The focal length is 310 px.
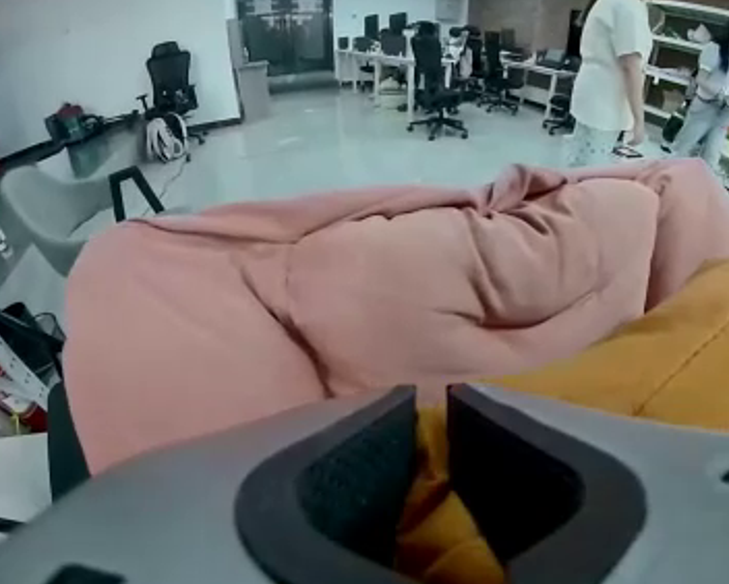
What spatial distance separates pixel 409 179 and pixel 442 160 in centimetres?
50.4

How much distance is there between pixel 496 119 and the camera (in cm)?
351.0

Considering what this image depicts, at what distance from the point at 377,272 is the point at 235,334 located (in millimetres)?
90

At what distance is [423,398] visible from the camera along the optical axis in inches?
8.36

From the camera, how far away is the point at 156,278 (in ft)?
0.55

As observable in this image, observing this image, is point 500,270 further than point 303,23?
No

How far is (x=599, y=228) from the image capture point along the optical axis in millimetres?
211

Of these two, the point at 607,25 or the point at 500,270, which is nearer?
the point at 500,270

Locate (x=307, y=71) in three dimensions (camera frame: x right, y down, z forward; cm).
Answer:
(-112.2, -367.1, 454.4)

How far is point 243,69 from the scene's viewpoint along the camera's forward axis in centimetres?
325.2

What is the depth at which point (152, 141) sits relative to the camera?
2.59 meters

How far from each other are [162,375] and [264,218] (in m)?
0.11

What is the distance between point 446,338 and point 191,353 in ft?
0.49

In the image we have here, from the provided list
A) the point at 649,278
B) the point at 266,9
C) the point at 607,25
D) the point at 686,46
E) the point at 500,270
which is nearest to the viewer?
the point at 500,270

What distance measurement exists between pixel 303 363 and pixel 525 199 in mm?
211

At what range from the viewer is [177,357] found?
161 millimetres

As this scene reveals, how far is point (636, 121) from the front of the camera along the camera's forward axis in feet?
3.14

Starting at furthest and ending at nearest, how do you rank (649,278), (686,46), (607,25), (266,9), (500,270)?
(266,9) > (686,46) > (607,25) > (649,278) > (500,270)

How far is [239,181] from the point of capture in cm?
234.6

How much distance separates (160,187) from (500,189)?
2884 mm

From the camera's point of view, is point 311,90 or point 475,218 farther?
point 311,90

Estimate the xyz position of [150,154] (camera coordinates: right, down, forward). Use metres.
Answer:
(-2.161, -1.238, 2.677)

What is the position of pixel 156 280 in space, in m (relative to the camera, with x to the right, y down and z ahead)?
(-0.116, -0.003, 0.166)
